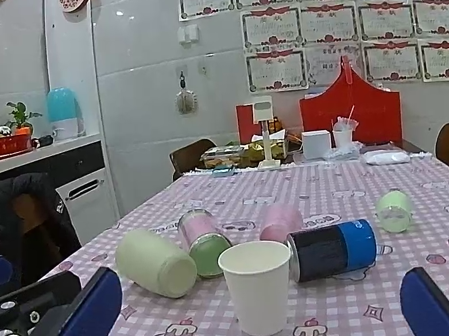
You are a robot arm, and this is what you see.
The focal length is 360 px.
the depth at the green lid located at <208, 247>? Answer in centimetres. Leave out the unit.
47.9
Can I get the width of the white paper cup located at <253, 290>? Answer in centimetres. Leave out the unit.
5.9
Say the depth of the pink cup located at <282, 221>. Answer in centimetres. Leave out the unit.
54.0
